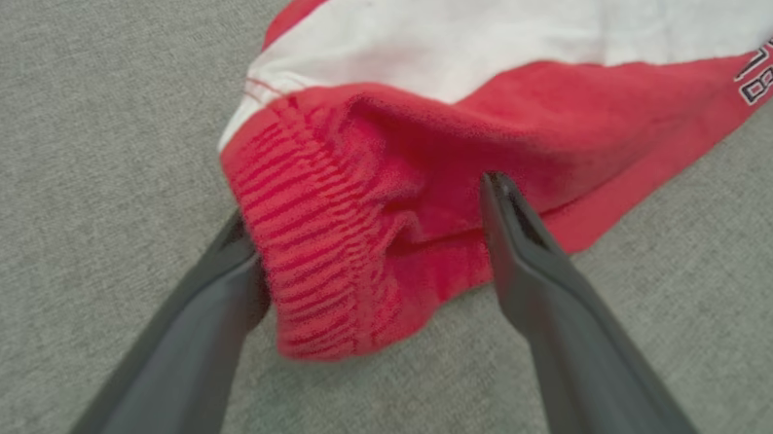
Prompt: Determine the physical width of the ribbed waistband at pixel (313, 256). Answer in inches.
Response: 0.9 inches

Prompt: What is the distance between the camera and the ribbed waistband at pixel (313, 256)? Answer in inches.
Response: 3.4 inches

Prompt: How far does the ribbed waistband at pixel (313, 256) extend at its longest? Answer in inches.
Response: 2.1 inches

